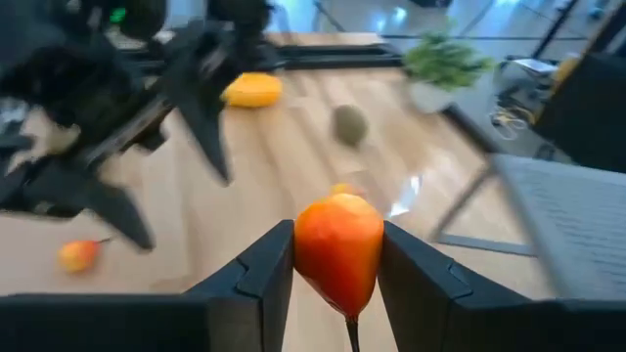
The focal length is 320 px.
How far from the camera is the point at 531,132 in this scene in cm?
229.5

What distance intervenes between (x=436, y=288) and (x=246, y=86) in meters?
0.524

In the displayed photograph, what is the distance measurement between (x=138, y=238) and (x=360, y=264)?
0.166m

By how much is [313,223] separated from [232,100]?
1.600 feet

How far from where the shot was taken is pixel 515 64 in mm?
2916

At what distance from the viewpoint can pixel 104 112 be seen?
0.212 metres

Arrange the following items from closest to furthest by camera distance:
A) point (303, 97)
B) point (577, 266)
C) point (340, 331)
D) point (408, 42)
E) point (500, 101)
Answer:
point (577, 266) → point (340, 331) → point (303, 97) → point (500, 101) → point (408, 42)

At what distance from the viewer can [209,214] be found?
0.398 m

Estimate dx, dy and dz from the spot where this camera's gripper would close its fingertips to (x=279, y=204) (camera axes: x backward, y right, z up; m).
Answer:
(-0.318, -0.053, -0.017)

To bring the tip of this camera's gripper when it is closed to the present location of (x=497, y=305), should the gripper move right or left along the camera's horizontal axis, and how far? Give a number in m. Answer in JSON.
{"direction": "right", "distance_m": 0.022}

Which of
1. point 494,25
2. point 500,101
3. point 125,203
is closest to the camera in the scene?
point 125,203

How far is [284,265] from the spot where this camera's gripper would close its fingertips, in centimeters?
3.3

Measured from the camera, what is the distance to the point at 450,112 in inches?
25.46

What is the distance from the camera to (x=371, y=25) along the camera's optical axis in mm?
3238

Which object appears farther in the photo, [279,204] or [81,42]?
[279,204]

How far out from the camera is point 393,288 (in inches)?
3.40

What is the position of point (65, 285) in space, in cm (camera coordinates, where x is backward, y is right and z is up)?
(-31.4, -24.5, -10.7)

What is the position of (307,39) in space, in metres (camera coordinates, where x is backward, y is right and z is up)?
(-0.790, -0.007, 0.346)

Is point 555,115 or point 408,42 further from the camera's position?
point 408,42

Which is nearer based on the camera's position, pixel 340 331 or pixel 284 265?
pixel 284 265

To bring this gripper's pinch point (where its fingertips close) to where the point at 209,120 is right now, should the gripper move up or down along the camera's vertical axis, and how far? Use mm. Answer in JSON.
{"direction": "up", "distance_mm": 57}

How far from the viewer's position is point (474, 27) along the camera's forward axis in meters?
3.539

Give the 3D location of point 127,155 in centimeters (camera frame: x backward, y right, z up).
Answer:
(-44.2, -25.6, 3.1)

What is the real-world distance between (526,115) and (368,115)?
237.1cm

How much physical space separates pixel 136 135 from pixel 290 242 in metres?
0.197

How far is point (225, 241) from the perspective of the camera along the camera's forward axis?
0.377m
